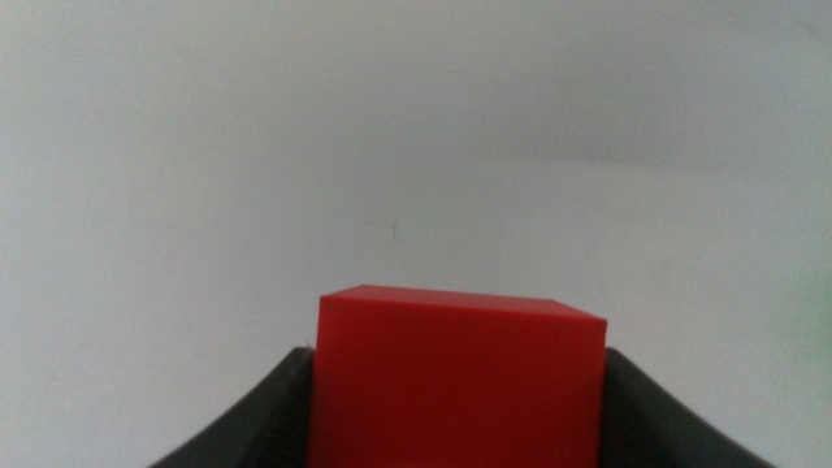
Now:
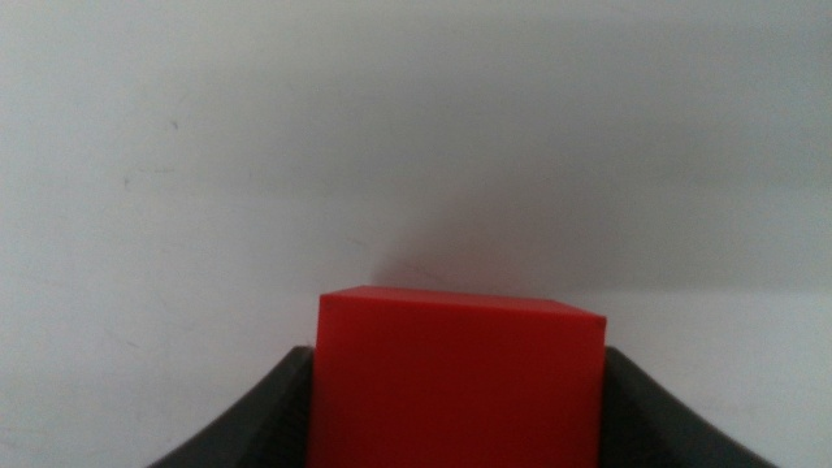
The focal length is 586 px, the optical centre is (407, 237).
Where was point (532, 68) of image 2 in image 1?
hidden
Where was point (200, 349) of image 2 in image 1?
out of view
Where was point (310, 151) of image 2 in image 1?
[176, 374]
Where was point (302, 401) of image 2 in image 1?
on the gripper
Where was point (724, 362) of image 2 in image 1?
out of view
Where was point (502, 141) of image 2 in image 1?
hidden
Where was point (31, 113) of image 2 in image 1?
out of view
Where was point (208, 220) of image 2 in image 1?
[108, 418]
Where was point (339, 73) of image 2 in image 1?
[199, 322]
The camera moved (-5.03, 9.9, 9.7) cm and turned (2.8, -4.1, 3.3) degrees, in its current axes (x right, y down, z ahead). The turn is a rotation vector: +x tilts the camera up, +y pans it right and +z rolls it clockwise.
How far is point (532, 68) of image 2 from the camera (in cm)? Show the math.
Match in image 1: hidden, so can't triangulate
Estimated depth ≈ 16.2 cm
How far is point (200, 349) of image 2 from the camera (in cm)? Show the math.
Match in image 1: out of view, so can't triangulate
Estimated depth ≈ 14.9 cm
